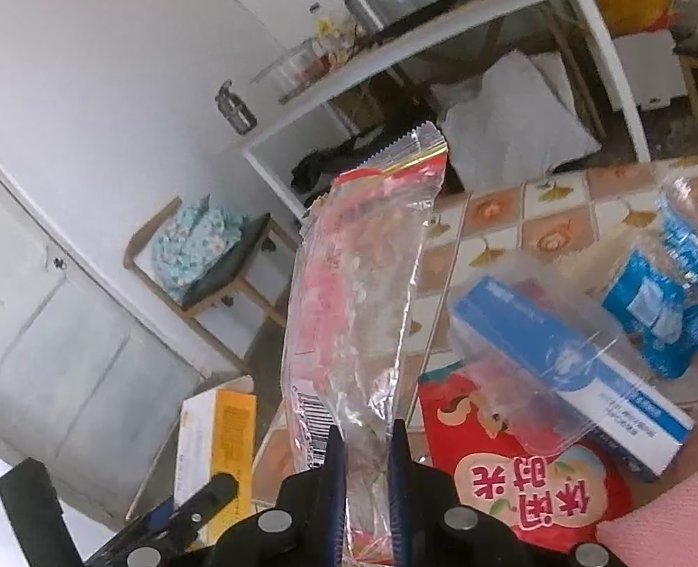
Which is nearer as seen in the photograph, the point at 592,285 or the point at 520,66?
the point at 592,285

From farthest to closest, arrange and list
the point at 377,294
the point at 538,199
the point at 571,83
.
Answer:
the point at 571,83 > the point at 538,199 > the point at 377,294

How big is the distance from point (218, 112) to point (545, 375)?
2.152 metres

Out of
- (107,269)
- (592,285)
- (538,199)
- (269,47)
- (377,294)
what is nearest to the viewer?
(377,294)

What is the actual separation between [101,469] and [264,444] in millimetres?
1478

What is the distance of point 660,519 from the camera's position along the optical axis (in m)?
0.169

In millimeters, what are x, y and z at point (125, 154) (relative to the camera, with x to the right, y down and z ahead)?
(-989, -598, 1667)

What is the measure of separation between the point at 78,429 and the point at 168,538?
66.87 inches

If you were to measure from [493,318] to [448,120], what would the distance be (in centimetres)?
118.6

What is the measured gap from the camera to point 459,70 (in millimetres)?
1668

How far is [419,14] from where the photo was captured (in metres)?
0.890

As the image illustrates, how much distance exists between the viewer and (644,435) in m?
0.215

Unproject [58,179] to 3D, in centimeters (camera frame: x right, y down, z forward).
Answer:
(-120.7, -47.2, 146.4)

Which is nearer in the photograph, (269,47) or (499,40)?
(499,40)

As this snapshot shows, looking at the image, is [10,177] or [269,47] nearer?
[10,177]

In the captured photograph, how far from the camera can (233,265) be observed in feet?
4.764

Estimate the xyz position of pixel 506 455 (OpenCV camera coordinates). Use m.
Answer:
(0.106, 0.113, 0.257)

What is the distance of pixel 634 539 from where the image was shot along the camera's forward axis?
171 millimetres

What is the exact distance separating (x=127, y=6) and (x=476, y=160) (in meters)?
1.943

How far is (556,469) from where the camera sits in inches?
9.58

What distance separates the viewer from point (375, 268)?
0.120 m

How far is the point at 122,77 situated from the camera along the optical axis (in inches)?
66.17

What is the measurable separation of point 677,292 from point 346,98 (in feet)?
5.797
